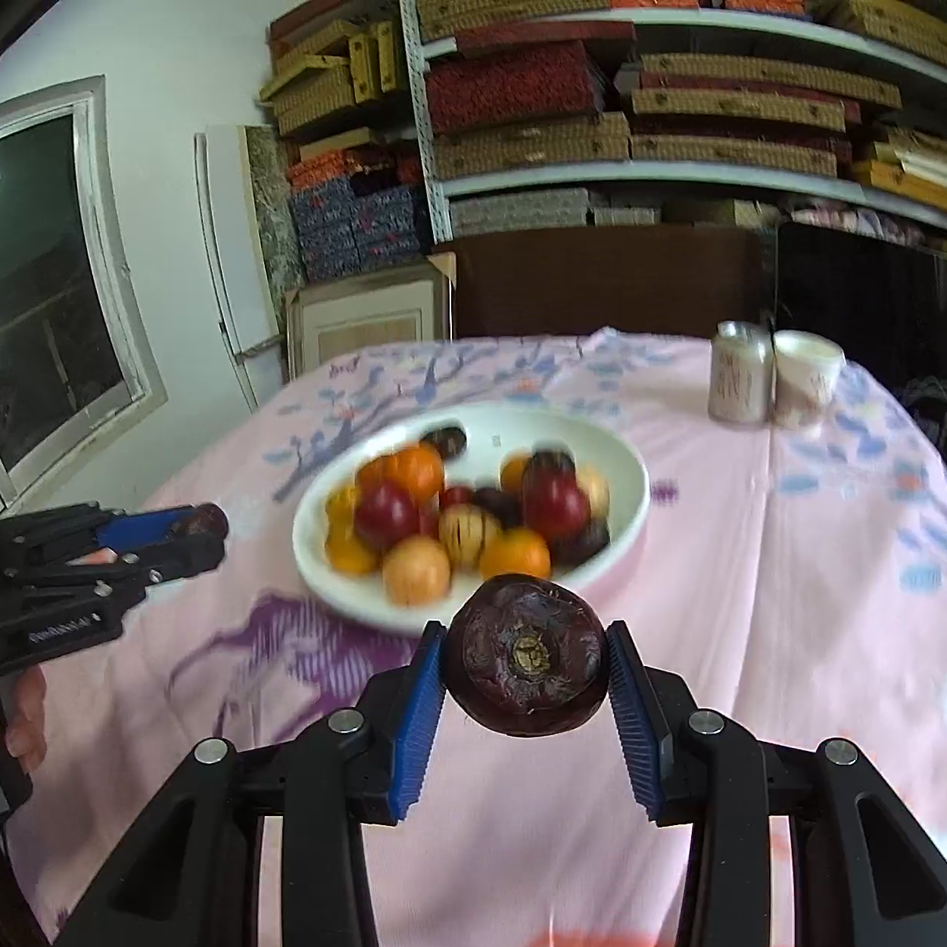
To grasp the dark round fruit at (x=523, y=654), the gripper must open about 40 millimeters.
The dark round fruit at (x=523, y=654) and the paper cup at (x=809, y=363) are 384 millimeters apart.
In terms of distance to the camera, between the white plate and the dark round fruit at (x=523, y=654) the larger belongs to the white plate.
